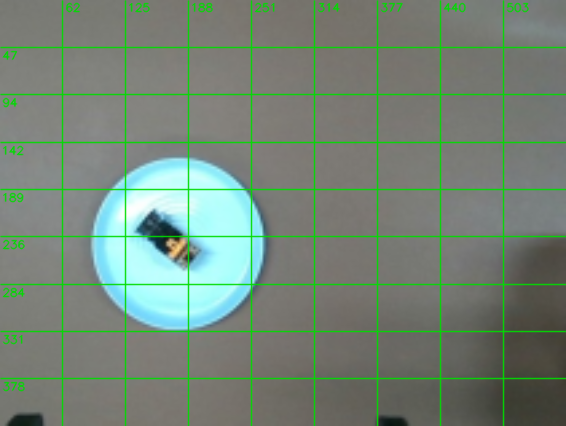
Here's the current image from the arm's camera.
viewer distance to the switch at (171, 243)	58.1 cm
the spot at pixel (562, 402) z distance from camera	63.1 cm
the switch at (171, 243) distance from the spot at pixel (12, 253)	19.0 cm
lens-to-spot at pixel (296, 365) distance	61.8 cm
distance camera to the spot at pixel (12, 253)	60.9 cm
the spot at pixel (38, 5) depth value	62.8 cm
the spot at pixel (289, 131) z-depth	63.4 cm
